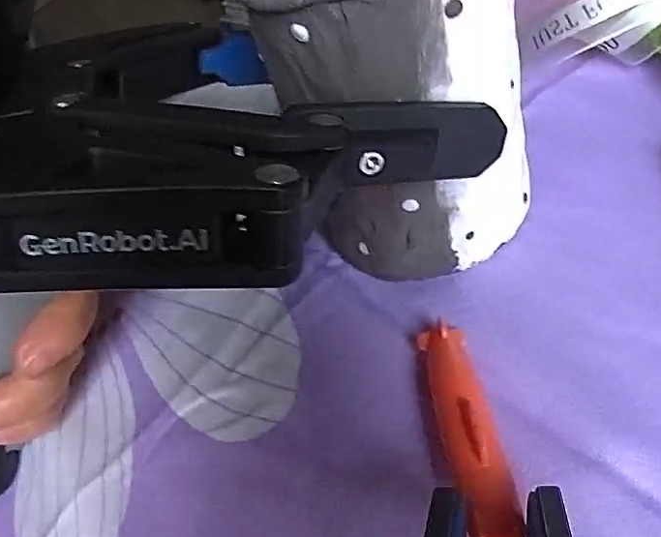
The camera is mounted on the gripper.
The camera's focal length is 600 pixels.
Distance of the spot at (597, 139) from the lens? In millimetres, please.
Depth: 203 millimetres.
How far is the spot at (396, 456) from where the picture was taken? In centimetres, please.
Roughly 14.9 centimetres from the viewpoint.
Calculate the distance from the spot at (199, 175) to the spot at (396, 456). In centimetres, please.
Roughly 9.3 centimetres.
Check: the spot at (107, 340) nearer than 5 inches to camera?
no
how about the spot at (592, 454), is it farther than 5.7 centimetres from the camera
yes
